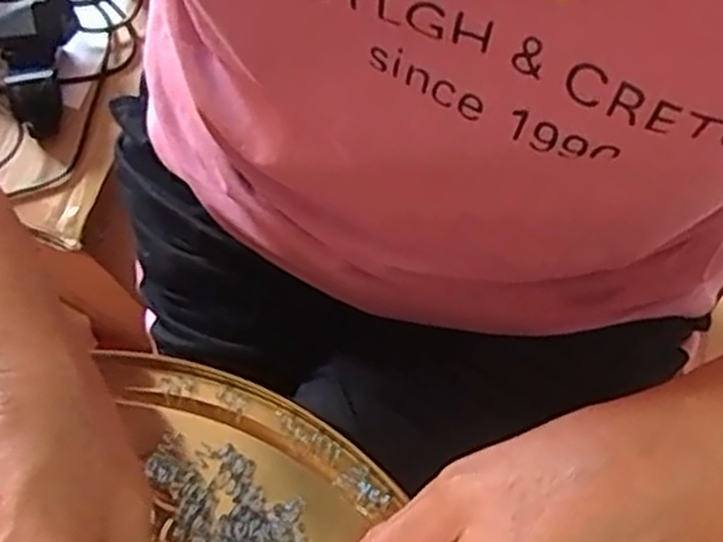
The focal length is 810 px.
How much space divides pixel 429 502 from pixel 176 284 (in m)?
0.296

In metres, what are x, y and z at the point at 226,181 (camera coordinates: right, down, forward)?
(-0.066, -0.042, 0.399)

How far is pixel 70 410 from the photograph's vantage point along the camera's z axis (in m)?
0.239

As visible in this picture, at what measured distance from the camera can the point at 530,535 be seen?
8.62 inches

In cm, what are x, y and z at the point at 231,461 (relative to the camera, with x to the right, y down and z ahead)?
(-4.9, 7.3, 30.2)

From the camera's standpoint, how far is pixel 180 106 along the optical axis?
1.370 ft

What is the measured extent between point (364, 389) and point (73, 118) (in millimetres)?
318

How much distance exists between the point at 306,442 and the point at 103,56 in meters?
0.429

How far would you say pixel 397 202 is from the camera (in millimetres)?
324

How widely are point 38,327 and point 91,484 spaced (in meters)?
0.051

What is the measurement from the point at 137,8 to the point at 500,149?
0.453 metres

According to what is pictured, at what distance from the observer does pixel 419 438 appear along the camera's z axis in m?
0.414

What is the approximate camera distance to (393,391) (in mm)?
442

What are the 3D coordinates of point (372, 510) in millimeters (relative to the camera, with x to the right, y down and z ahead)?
(4, 93, 304)

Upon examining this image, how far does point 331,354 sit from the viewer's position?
475 mm

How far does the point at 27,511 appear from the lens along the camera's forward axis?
0.713 feet

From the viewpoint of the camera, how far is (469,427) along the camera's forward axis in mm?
416

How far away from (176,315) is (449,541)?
0.298m
